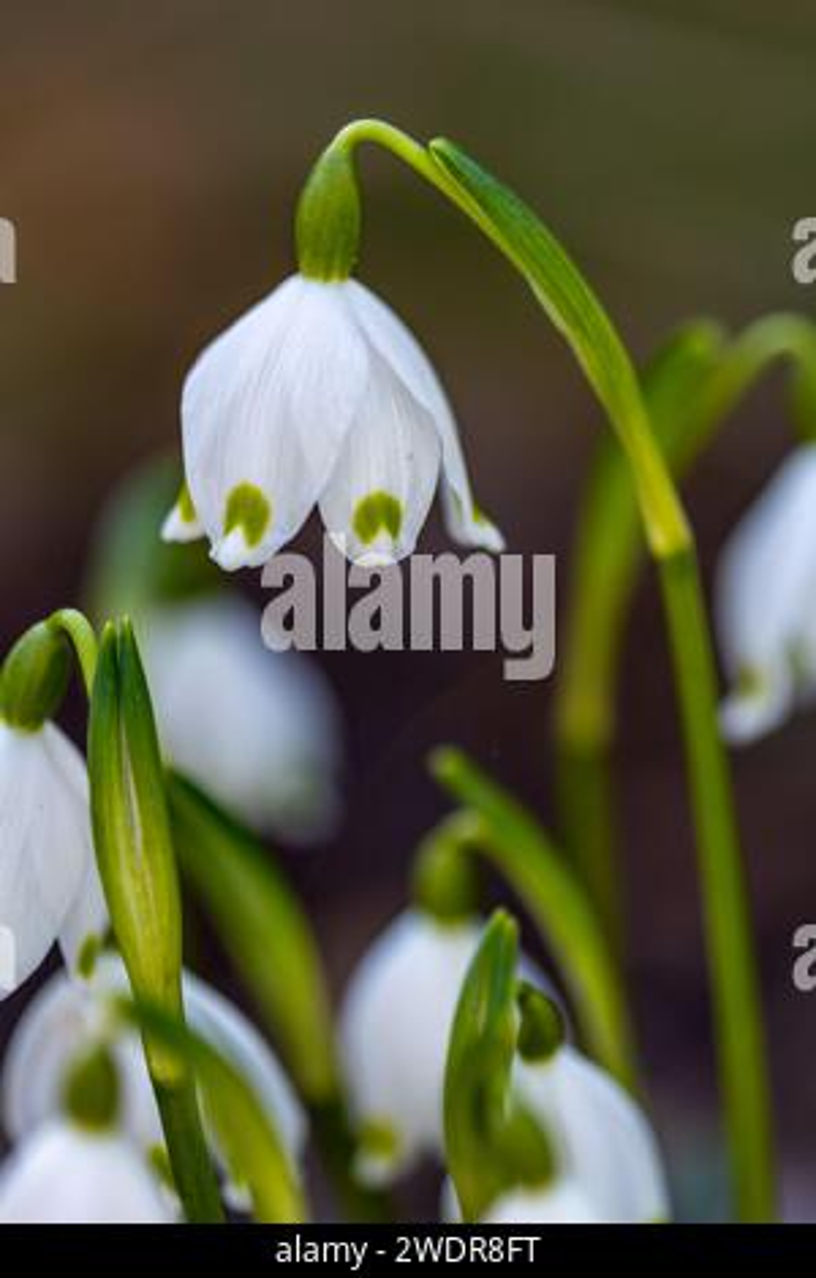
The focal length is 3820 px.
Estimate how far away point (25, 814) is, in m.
0.294
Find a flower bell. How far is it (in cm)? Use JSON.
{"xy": [322, 414], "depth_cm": 28.9}
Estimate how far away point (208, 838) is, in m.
0.332
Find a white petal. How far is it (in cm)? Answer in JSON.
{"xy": [273, 411], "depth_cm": 29.0}
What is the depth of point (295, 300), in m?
0.296
